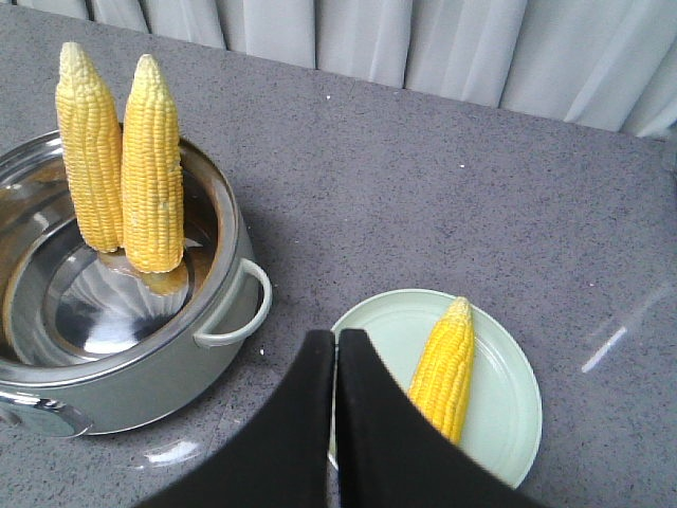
**Question:** You're looking through the wrist camera. How would you move to aim straight at the green plate (centimetres)? No need to be exact.
**Answer:** 14 centimeters right; 23 centimeters down

**Question:** what's the forward distance to the pot from the fingertips along the gripper's pointing direction
Use centimetres. No need to be exact.
**Answer:** 29 centimeters

**Question:** Is the target, the pot, left or right of where the fingers are?
**Answer:** left

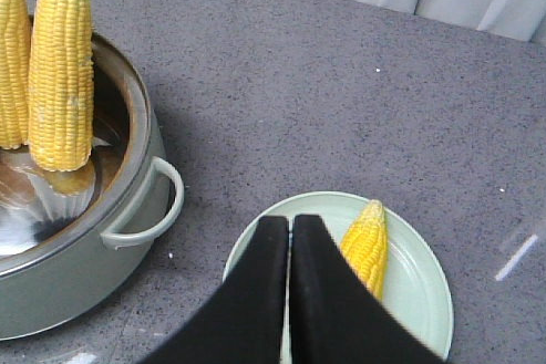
**Question:** You're looking through the wrist camera. How would you move to aim straight at the white plate (centimetres)? No need to be exact.
**Answer:** 11 centimeters right; 24 centimeters down

**Question:** what's the forward distance to the white plate from the fingertips along the gripper's pointing direction
Use centimetres. No need to be exact.
**Answer:** 28 centimeters

**Question:** Is the target, the pot, left or right of where the fingers are?
**Answer:** left

